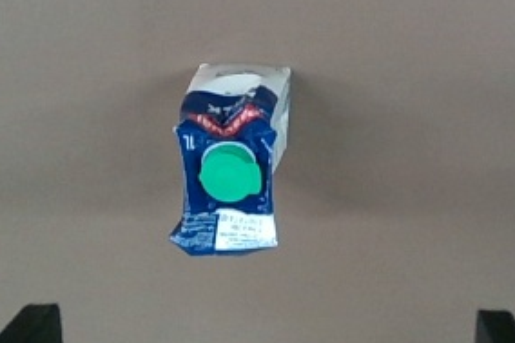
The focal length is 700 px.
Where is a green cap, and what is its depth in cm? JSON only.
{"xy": [231, 173], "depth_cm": 39.5}
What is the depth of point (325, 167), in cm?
60.0
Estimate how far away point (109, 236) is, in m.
0.607
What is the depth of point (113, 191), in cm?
59.9
